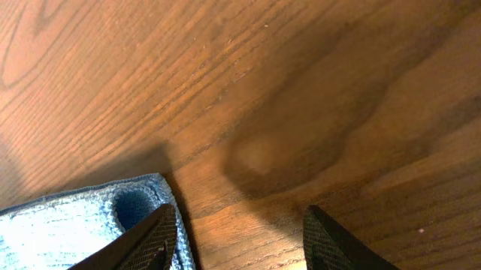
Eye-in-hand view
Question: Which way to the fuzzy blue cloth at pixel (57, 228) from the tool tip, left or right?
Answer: left

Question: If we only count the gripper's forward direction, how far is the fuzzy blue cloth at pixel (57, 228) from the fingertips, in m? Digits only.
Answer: 0.057

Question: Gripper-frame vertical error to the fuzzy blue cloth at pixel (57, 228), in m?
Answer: 0.063 down

